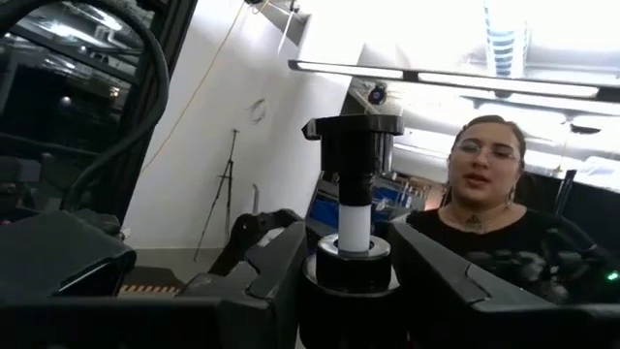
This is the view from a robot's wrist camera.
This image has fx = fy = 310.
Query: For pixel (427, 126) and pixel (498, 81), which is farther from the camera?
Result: pixel (427, 126)
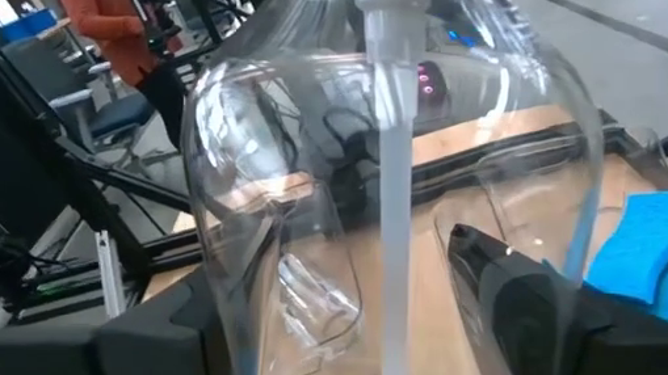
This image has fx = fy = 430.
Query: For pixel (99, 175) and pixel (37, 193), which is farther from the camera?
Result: pixel (37, 193)
